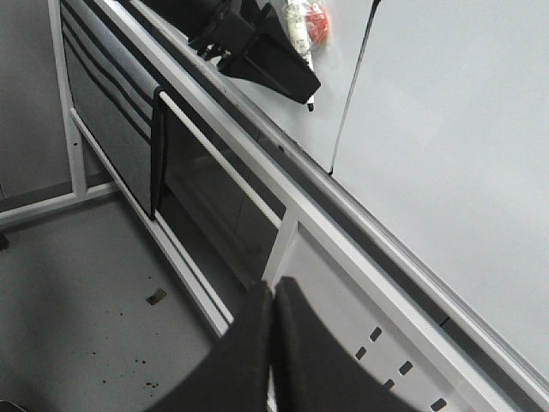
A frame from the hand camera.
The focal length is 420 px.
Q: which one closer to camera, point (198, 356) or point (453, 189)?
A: Point (453, 189) is closest.
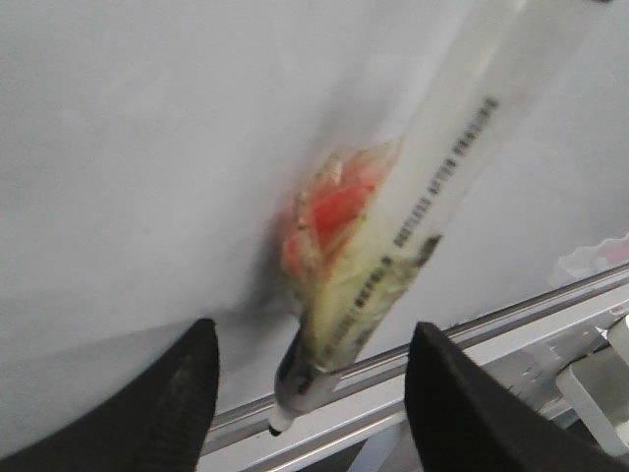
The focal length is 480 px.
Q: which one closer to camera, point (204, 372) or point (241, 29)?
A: Point (241, 29) is closest.
